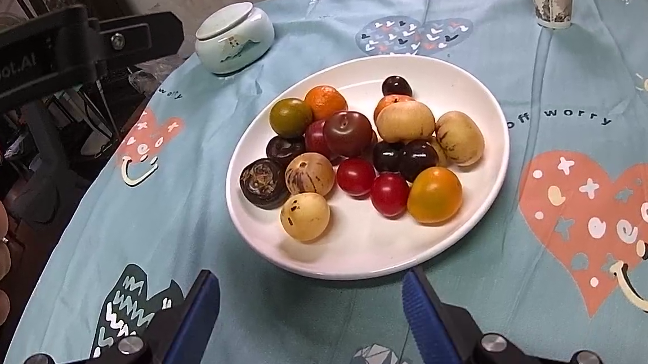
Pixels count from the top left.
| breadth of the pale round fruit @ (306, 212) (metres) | 0.039 |
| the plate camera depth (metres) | 0.263 |
